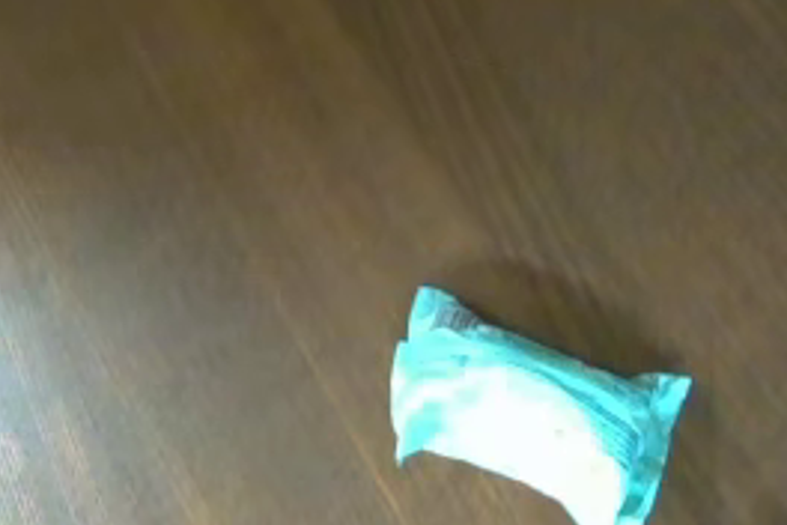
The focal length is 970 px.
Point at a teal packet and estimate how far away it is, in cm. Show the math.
Location: (502, 404)
Opposite edges: (391, 373), (662, 468)
Apparent span = sqrt((662 - 391)^2 + (468 - 373)^2) = 287 px
Actual span ≈ 11.4 cm
Distance = focal length * actual span / apparent span = 970 * 11.4 / 287 = 38.5 cm
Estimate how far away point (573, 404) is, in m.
0.382
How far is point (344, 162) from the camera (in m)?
0.476
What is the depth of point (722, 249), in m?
0.441
